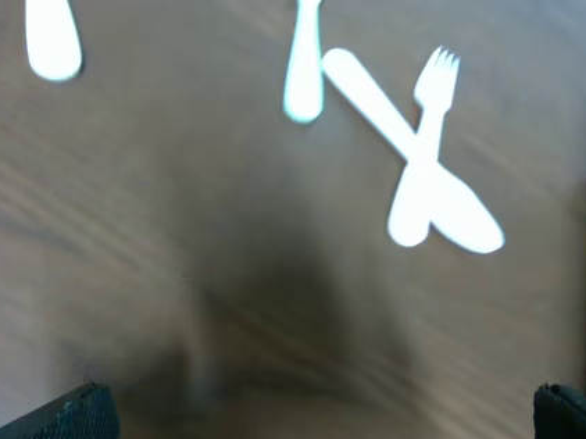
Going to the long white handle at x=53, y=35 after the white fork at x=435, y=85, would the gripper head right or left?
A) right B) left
B
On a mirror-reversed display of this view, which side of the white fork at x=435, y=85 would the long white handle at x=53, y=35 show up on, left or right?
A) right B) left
A
